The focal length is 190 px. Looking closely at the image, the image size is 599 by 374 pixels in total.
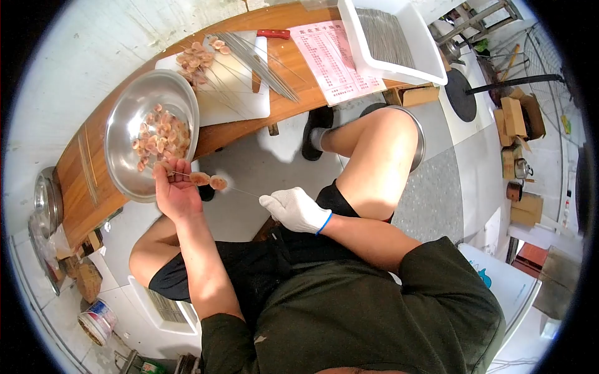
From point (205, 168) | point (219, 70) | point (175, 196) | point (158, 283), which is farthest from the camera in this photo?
point (205, 168)

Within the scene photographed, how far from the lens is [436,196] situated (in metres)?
0.910

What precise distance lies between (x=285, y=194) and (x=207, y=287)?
0.761ft

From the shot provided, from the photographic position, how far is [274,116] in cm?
46.4

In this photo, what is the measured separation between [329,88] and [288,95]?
11.8 centimetres

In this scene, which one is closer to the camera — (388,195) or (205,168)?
(388,195)

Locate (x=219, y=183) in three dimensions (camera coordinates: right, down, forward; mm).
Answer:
(-145, -14, 328)

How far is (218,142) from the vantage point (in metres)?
0.465

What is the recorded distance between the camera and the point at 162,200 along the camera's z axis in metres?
0.264

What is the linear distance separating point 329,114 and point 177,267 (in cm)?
75.6

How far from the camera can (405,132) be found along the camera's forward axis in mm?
325

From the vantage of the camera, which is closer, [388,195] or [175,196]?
[175,196]

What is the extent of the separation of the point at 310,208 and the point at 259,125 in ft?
0.839

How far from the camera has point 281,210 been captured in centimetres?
36.8

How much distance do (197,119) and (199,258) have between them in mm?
277

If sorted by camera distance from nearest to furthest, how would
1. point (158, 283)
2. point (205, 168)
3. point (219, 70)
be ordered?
point (158, 283)
point (219, 70)
point (205, 168)

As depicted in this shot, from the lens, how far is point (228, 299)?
29.9 centimetres

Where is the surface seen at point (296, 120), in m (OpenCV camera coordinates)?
(-0.010, -0.298, 0.768)

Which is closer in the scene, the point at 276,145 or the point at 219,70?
the point at 219,70

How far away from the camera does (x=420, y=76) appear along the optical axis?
1.232 feet

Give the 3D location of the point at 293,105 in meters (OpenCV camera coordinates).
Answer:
(-0.015, -0.222, 0.465)

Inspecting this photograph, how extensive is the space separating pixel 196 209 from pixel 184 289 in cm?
21.4

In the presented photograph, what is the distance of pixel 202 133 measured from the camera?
45.4cm
